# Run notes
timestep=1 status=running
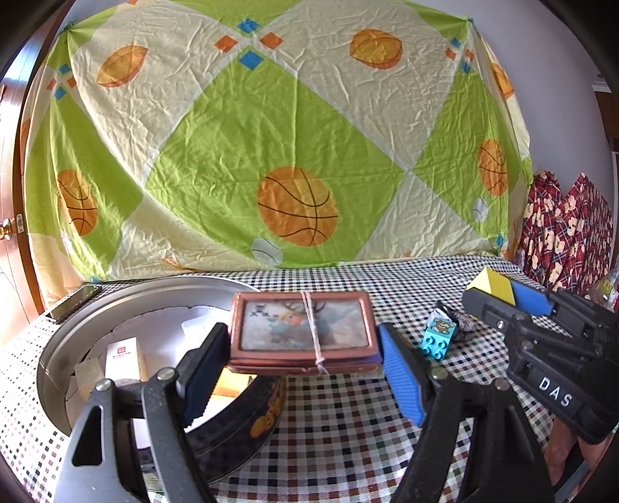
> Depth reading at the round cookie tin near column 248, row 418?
Estimated at 4.8 inches.
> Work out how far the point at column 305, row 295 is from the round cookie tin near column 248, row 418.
They're about 3.5 inches apart.
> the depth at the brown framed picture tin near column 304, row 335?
4.1 inches from the camera.
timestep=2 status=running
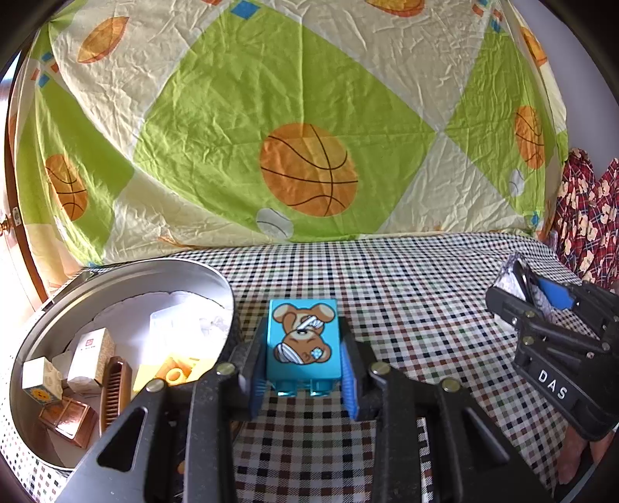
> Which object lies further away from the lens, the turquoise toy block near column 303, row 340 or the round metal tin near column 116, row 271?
the round metal tin
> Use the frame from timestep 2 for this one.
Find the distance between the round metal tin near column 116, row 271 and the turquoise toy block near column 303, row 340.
Around 11.4 inches, point to point.
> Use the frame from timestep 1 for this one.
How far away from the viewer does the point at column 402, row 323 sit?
Roughly 11.8 inches from the viewpoint.
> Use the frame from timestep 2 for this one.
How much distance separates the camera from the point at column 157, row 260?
Its depth is about 9.8 inches.
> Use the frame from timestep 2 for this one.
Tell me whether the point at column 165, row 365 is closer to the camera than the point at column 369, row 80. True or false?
true
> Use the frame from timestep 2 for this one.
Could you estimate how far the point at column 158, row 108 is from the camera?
10.4 inches, roughly.
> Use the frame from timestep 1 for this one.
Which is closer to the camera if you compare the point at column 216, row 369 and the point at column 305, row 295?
Should be the point at column 216, row 369.
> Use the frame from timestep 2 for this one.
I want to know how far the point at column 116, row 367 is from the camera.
Its depth is about 6.1 inches.
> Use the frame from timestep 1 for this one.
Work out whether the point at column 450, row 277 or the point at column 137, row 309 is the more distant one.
Looks like the point at column 450, row 277.
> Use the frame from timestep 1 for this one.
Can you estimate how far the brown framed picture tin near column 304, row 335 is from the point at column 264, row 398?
2.8 inches or so.
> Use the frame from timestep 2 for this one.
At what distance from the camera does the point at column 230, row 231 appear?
Somewhere near 16.2 inches.
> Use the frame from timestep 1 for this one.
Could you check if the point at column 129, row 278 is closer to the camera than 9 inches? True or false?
false
